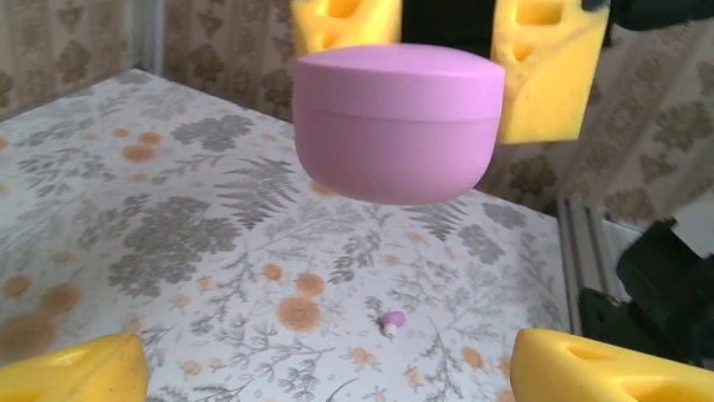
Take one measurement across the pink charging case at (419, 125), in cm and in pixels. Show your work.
Physical span ≈ 3.7 cm
Edge pixels: (294, 117), (496, 130)
Span in the image = √((496 − 294)² + (130 − 117)²) = 202 px
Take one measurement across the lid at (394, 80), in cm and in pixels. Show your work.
Physical span ≈ 3.7 cm
Edge pixels: (295, 76), (503, 86)
Span in the image = √((503 − 295)² + (86 − 76)²) = 208 px
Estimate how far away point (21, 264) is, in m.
0.424
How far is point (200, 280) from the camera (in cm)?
45.2
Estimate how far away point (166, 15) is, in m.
0.831
